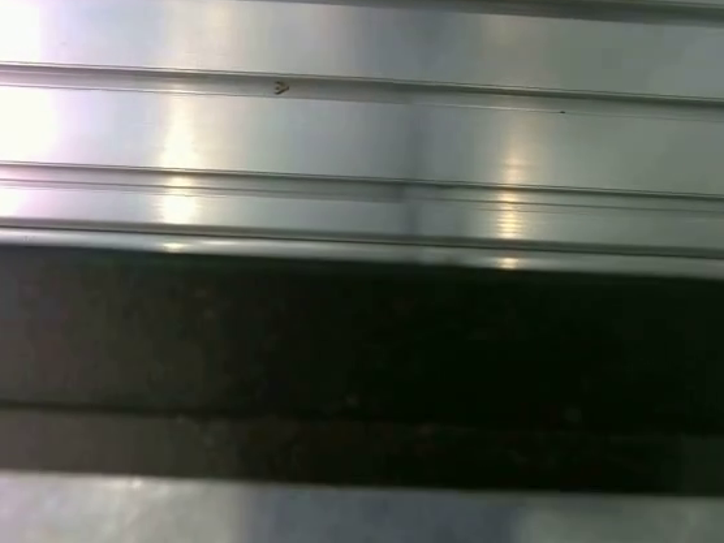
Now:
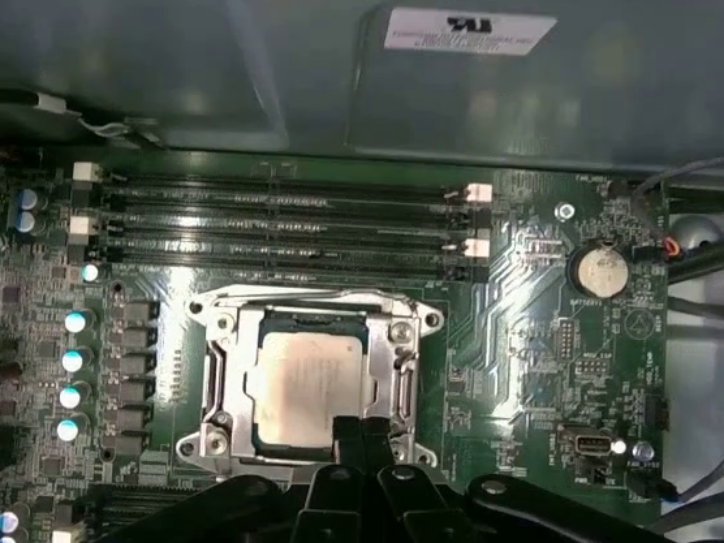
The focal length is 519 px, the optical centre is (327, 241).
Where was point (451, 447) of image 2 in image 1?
out of view
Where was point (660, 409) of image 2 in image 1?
out of view
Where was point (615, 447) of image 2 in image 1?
out of view
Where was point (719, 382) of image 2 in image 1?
out of view
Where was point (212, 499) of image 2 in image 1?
on the gripper
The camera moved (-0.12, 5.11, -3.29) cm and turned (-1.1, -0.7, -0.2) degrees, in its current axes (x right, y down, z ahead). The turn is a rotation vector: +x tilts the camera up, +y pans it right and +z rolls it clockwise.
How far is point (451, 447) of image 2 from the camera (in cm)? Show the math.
In image 1: out of view, so can't triangulate
Estimated depth ≈ 20.4 cm
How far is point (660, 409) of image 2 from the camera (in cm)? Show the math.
In image 1: out of view, so can't triangulate
Estimated depth ≈ 20.1 cm
